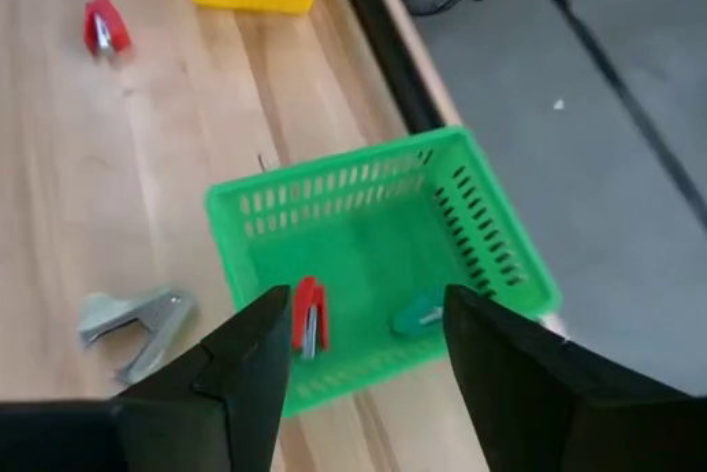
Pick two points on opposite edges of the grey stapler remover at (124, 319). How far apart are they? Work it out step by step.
Actual span ≈ 4.8 cm
Edges: (89, 296), (169, 348)
Span in the image = sqrt((169 - 89)^2 + (348 - 296)^2) = 95 px
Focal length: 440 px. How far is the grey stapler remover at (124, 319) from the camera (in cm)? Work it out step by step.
Depth = focal length * actual span / span in the image = 440 * 4.8 / 95 = 22.2 cm
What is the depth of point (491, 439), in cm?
8.3
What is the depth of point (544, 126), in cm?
145.0
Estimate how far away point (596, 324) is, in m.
1.19
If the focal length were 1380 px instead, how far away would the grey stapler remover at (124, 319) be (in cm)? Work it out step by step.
Depth = focal length * actual span / span in the image = 1380 * 4.8 / 95 = 69.7 cm
